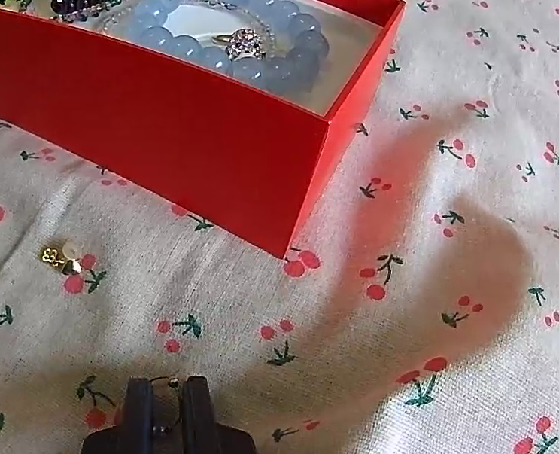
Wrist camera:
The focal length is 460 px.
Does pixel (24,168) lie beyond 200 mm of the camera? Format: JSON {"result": false}
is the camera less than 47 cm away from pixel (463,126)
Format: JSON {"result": true}
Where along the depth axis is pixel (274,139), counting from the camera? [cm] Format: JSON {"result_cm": 11.2}
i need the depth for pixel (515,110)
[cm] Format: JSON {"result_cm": 20.7}
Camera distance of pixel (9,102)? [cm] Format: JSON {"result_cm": 14.8}
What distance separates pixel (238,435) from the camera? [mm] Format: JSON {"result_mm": 92}
